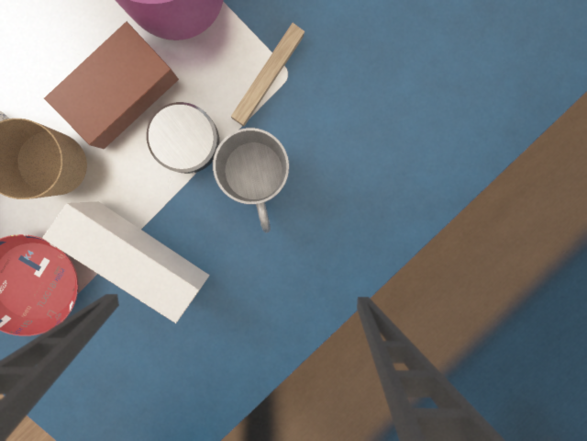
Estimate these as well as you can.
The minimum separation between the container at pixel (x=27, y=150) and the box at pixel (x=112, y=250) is 2.7 cm.
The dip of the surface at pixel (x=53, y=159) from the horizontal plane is 0°.
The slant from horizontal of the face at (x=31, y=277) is 0°.
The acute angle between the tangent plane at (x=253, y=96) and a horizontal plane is 1°.
